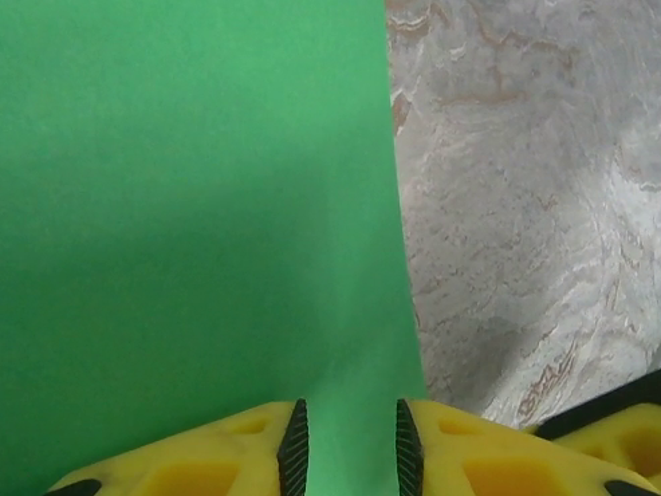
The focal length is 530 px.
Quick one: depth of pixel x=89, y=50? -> 6.9 cm.
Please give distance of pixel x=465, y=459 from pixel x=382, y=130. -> 6.8 cm.
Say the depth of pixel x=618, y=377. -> 25.7 cm.
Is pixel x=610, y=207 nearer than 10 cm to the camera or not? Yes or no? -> No.
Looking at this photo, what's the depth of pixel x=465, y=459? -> 6.9 cm.
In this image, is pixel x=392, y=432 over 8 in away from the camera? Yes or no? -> No.
